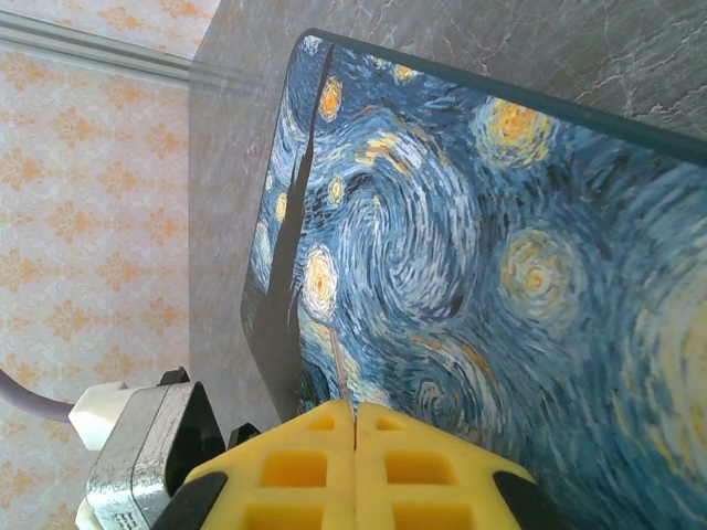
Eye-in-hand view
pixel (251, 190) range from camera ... 41 cm
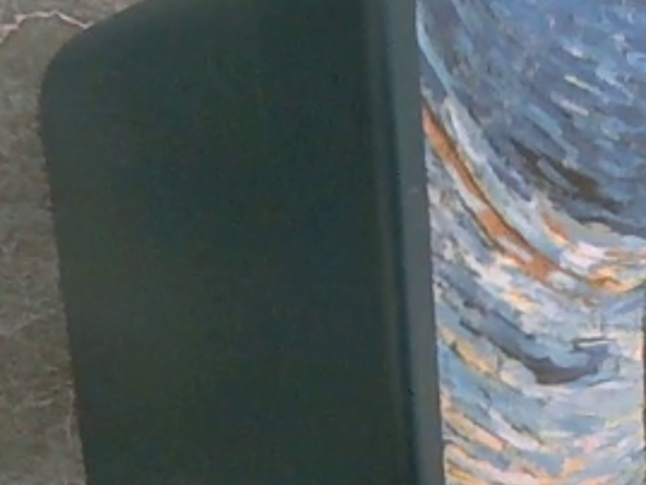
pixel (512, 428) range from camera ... 7 cm
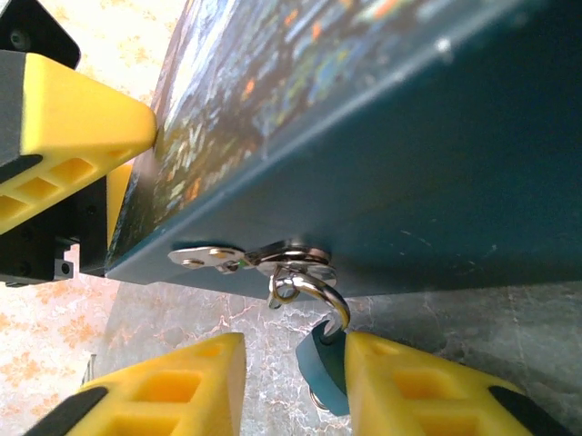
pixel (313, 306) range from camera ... 14 cm
